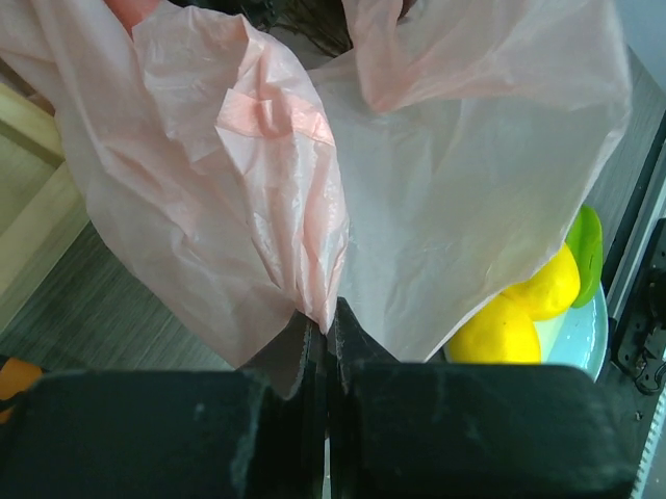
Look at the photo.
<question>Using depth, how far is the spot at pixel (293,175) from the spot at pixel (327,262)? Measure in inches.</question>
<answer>About 1in</answer>
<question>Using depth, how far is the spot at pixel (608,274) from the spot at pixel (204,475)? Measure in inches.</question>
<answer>About 21in</answer>
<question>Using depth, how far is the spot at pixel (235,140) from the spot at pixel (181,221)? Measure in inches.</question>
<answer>About 2in</answer>
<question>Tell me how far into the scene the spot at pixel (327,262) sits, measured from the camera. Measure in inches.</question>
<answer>About 4in</answer>
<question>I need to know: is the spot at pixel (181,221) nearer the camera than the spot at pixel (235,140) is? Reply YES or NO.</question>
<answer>NO</answer>
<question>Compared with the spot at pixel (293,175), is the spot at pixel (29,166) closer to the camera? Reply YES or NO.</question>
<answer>NO</answer>
